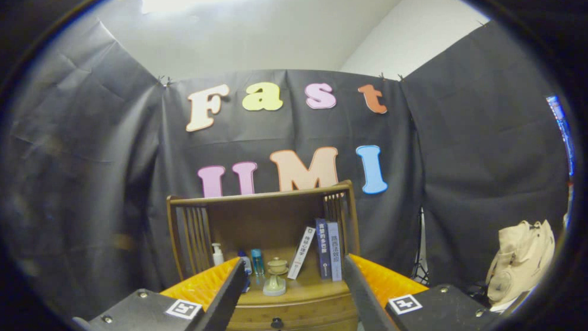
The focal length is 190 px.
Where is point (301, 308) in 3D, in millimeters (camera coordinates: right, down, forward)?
(21, 471, 417)

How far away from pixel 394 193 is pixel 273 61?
7.605 ft

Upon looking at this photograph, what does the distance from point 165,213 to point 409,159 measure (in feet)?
4.742

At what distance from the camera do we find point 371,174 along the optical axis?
1.008 meters

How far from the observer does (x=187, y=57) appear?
1.695 m

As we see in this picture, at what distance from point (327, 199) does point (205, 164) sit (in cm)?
62.9

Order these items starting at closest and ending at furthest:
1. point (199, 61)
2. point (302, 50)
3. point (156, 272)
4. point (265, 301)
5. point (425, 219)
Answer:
point (265, 301) < point (156, 272) < point (425, 219) < point (199, 61) < point (302, 50)

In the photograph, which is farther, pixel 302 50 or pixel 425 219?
pixel 302 50

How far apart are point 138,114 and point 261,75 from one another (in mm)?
848

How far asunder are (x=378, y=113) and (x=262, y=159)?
2.808 ft

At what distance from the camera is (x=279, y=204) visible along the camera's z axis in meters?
0.849

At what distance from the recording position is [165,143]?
2.992 ft

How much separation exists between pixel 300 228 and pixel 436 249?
945mm

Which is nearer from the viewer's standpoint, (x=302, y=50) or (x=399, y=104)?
(x=399, y=104)

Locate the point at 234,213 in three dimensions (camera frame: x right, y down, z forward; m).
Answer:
(-0.267, 0.241, 0.818)

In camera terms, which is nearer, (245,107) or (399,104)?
(245,107)

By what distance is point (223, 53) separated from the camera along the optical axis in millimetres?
1840

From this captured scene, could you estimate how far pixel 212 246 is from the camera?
2.362ft

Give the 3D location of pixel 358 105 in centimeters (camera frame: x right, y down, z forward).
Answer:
(42.0, -46.7, 119.0)

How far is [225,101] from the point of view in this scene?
107.5 centimetres

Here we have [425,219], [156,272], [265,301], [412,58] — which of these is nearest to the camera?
[265,301]

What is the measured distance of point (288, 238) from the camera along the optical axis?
80.6 centimetres

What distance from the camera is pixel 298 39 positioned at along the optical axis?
1.939 m
